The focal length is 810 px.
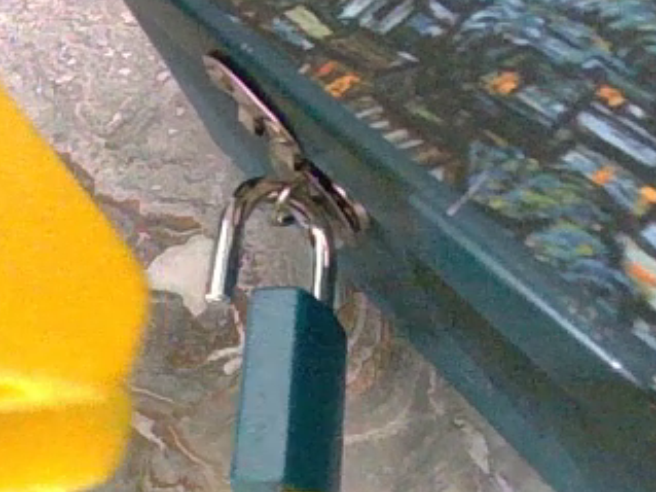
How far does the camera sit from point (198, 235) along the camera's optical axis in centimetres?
18.6

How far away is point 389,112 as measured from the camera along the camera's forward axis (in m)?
0.08

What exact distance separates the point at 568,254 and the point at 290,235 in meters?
0.11

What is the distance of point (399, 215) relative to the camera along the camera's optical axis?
3.27 inches

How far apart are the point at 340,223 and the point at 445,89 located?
0.04 m

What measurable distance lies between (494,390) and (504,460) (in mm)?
26

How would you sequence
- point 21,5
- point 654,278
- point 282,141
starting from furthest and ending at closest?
point 21,5 → point 282,141 → point 654,278

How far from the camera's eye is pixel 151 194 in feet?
0.66

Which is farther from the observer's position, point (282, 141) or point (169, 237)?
point (169, 237)

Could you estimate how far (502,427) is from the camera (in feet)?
0.43

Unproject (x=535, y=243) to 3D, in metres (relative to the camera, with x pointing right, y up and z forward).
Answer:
(0.017, 0.000, 0.069)

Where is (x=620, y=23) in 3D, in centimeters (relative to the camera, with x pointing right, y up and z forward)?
(2.8, 2.2, 8.0)

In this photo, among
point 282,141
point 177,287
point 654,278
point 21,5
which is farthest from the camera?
point 21,5

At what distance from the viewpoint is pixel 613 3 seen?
82 mm

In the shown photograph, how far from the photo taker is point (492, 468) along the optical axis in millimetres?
135

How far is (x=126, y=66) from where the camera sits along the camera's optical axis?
0.769 feet

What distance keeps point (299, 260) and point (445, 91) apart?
3.72 inches

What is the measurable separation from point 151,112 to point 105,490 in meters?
0.11

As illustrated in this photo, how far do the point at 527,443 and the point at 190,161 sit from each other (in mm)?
115

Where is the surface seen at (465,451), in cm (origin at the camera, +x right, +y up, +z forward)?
(2.3, -3.5, 13.8)

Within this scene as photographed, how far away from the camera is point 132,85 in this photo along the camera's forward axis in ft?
0.75

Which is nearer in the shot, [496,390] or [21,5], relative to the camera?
[496,390]

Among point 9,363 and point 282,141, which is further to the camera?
point 282,141
